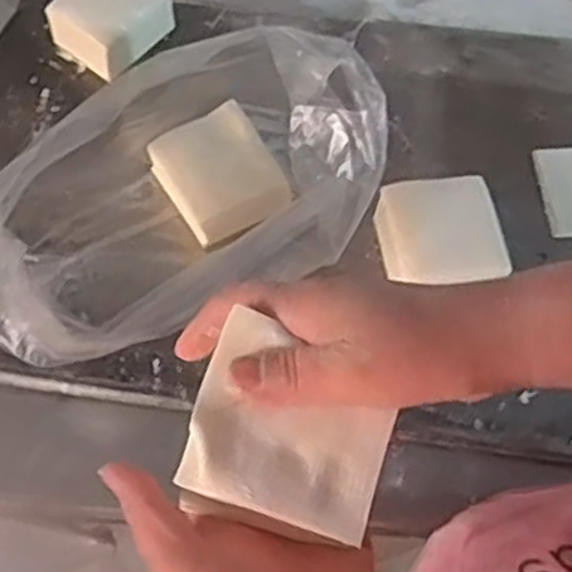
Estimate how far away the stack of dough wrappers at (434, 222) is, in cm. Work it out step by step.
Edge pixels: (375, 230), (502, 230)
Actual size ~ 9.0 cm
Apparent size = 502 - 375 = 127 px
Focal length ~ 850 px
Depth = focal length * actual size / apparent size = 850 * 9.0 / 127 = 60.2 cm
